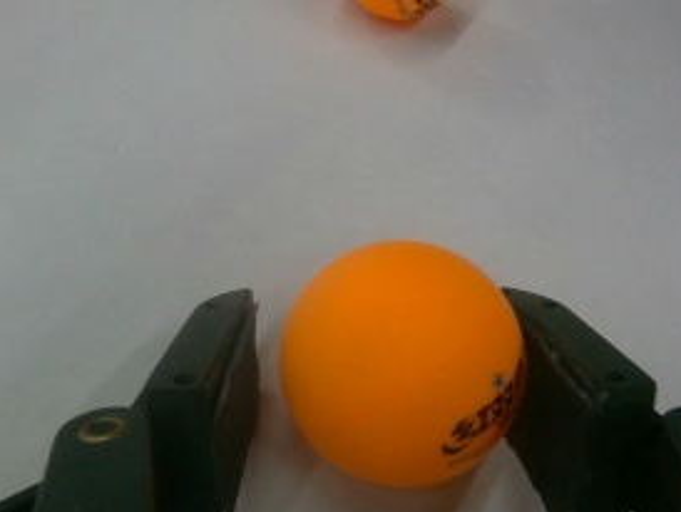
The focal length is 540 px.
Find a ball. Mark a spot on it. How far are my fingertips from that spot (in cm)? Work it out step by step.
Where the fingertips would meet: pixel (372, 329), depth ≈ 11.2 cm
Ball: pixel (401, 354), depth ≈ 6.2 cm
Ahead = object depth − fingertip depth = 6.2 − 11.2 = -5.0 cm
Right of the fingertips ≈ -0.1 cm
Down from the fingertips ≈ 0.0 cm
Distance = √(ahead² + right² + down²) = √((-5.0)² + (-0.1)² + 0.0²) = 5.0 cm
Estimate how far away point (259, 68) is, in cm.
15.7
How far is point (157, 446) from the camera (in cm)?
6.5
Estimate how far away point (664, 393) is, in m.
0.11
